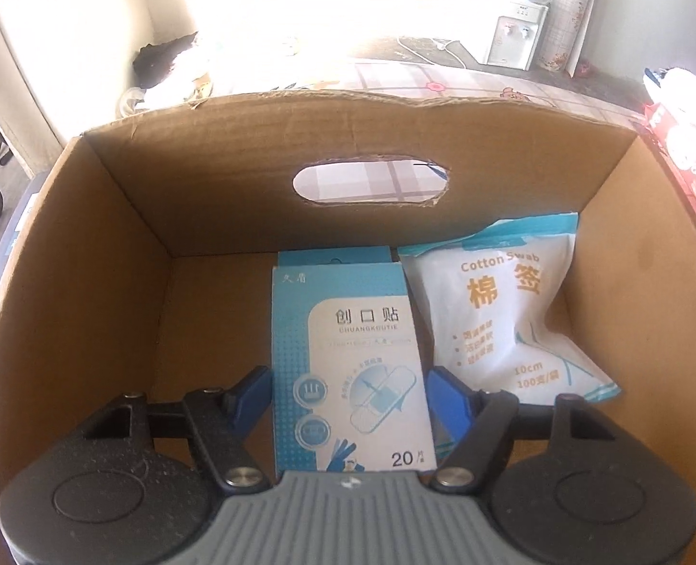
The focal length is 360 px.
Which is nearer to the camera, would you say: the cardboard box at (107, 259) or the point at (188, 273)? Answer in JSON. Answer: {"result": "cardboard box at (107, 259)"}
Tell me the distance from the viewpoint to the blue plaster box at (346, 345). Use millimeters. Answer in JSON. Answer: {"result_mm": 177}
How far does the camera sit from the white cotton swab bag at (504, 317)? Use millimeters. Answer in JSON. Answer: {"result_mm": 161}
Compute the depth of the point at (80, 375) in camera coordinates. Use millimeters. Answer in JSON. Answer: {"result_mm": 125}
